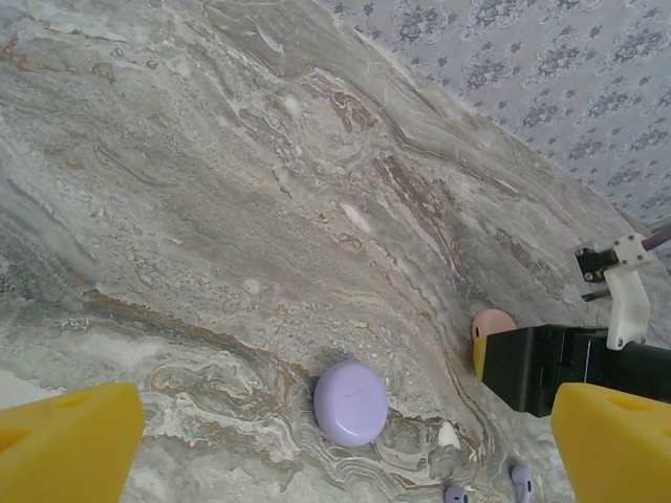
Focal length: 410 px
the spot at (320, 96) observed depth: 376 mm
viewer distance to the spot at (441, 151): 457 mm
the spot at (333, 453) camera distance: 245 mm
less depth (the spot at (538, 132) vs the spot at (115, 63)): the spot at (115, 63)
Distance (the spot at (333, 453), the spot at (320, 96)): 294 mm
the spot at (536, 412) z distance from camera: 279 mm
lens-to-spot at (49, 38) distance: 251 mm
